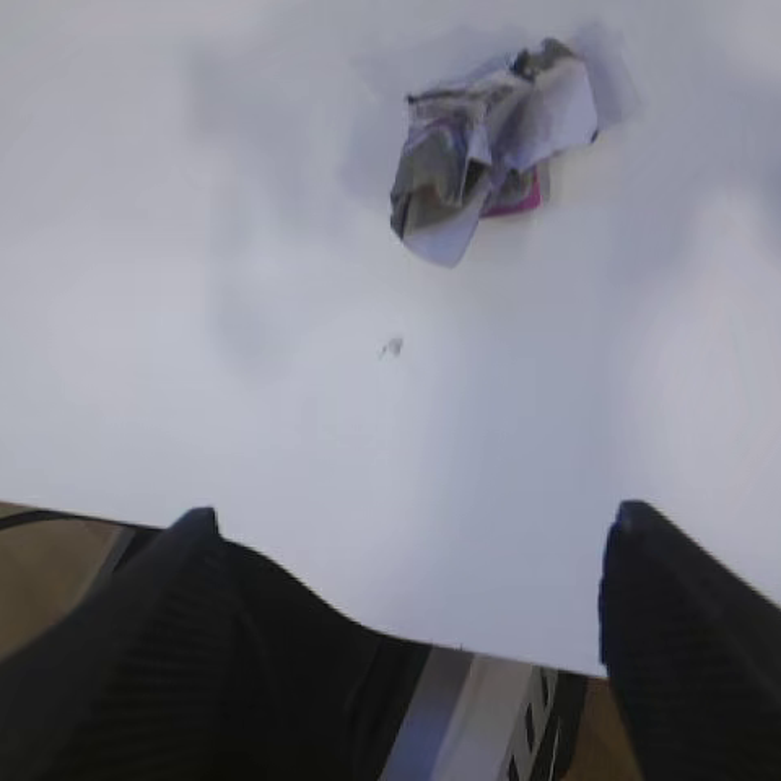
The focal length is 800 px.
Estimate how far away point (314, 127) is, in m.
0.222
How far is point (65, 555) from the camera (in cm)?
129.1
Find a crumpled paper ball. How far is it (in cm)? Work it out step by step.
Location: (482, 145)
Edges: (389, 210), (588, 68)
Apparent span = √((588 - 389)² + (210 - 68)²) = 244 px
True span ≈ 5.8 cm
Distance from the camera = focal length · true span / apparent span = 800 · 5.8 / 244 = 19.0 cm
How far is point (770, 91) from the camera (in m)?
0.191
